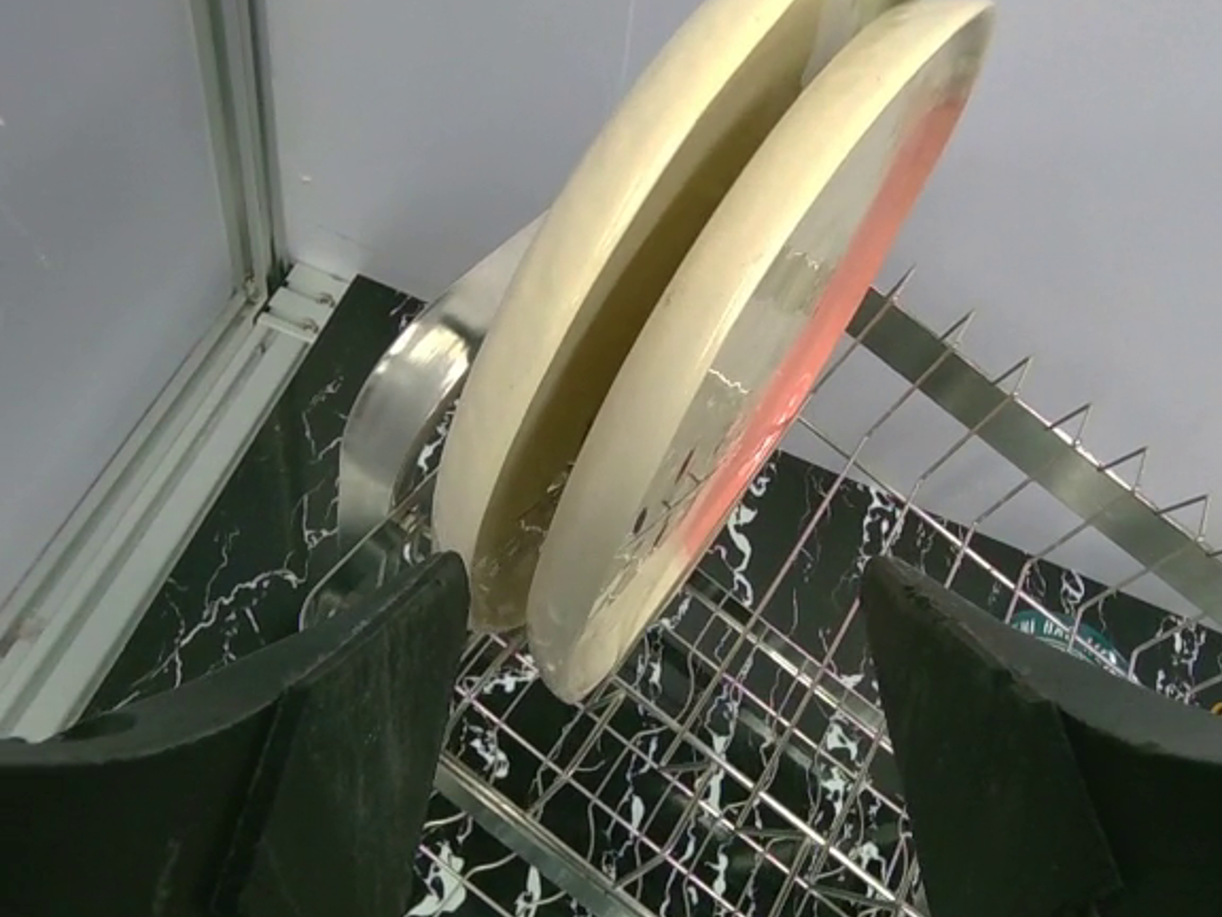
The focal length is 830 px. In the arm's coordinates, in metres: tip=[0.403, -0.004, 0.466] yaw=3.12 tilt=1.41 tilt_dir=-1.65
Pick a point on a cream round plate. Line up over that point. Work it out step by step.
Cream round plate: pixel (648, 185)
Going straight down, the gripper lands at: (591, 658)
Error right in the picture ≈ -0.021 m, ignoring height (the point only appears right of the landing spot because of the viewpoint)
Error up in the picture ≈ 0.042 m
Picture right, in the arm's axes = (cos(yaw), sin(yaw)) = (cos(3.12), sin(3.12)) = (-1.000, 0.022)
Picture up, in the arm's axes = (-sin(yaw), cos(yaw)) = (-0.022, -1.000)
Move = error right × picture right + error up × picture up = -0.021 × (-1.000, 0.022) + 0.042 × (-0.022, -1.000) = (0.020, -0.042) m
New position = tip + move = (0.403, -0.004) + (0.020, -0.042) = (0.423, -0.046) m
Length of the move = √(0.020² + (-0.042)²) = 0.047 m
Already lined up (within 0.02 m)? 0.047 ≥ 0.02, so no
